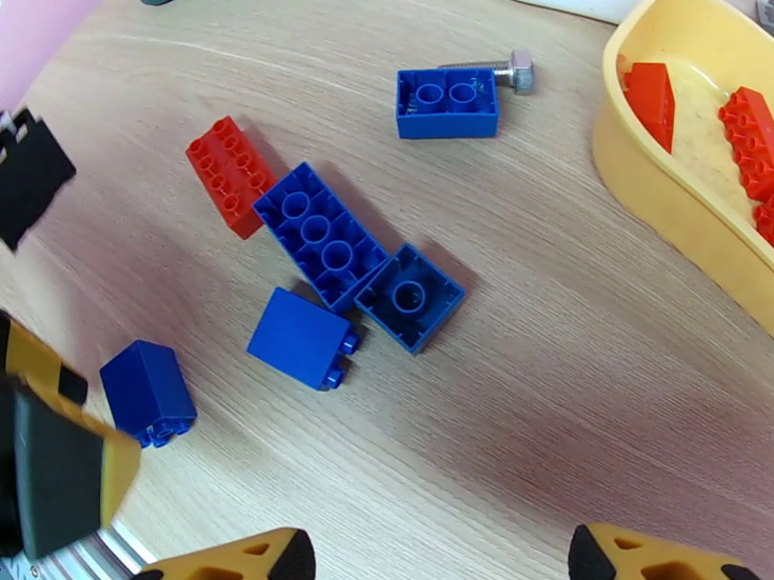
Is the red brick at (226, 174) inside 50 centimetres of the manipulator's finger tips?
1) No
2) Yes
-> 2
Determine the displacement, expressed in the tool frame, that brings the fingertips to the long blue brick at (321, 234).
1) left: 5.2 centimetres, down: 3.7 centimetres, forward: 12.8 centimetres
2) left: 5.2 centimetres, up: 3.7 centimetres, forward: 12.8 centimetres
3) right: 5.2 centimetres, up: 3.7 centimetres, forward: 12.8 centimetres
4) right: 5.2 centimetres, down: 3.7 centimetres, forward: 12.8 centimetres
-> 2
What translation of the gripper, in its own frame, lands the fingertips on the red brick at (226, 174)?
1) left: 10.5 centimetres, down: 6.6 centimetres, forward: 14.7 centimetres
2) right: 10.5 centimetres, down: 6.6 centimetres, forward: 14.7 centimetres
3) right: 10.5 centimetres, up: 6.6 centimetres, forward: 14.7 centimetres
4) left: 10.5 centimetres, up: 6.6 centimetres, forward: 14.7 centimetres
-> 4
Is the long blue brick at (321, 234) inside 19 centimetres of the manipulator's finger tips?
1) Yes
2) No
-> 1
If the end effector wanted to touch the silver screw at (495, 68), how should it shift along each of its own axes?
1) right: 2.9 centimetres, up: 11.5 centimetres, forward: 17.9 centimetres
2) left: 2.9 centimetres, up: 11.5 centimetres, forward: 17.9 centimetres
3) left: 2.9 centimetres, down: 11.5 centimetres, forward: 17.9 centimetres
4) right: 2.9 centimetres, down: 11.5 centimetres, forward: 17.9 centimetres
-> 1
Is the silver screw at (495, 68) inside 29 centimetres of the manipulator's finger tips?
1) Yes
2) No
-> 1
